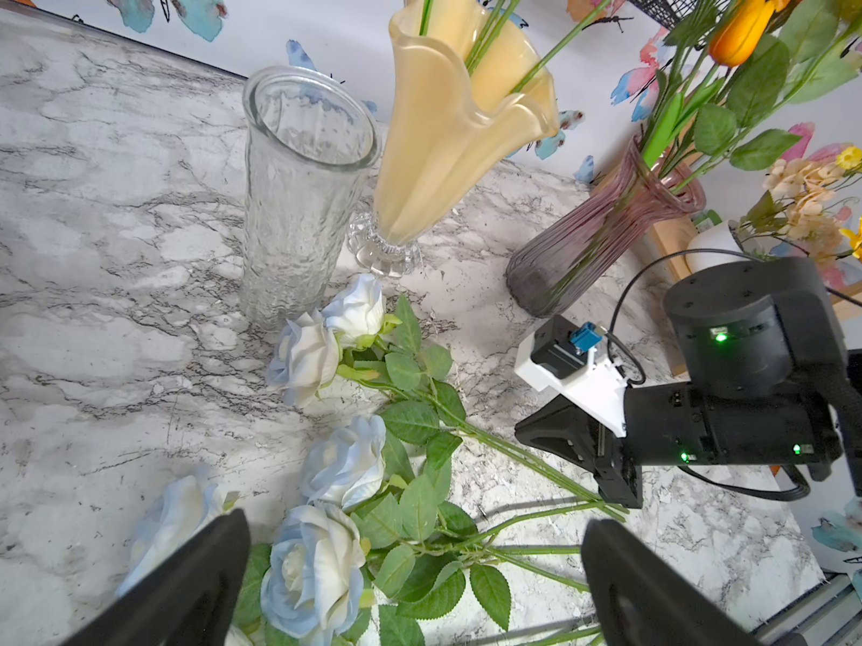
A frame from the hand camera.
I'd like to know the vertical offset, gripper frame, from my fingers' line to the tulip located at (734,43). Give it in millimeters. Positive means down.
-153
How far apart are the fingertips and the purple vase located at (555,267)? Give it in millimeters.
390
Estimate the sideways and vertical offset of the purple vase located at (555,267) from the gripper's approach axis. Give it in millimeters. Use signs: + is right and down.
[+166, +45]
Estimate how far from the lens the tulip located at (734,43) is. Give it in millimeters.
311
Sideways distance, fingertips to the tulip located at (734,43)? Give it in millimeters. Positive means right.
+275
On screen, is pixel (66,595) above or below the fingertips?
below
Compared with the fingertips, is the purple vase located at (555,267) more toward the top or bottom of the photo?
top
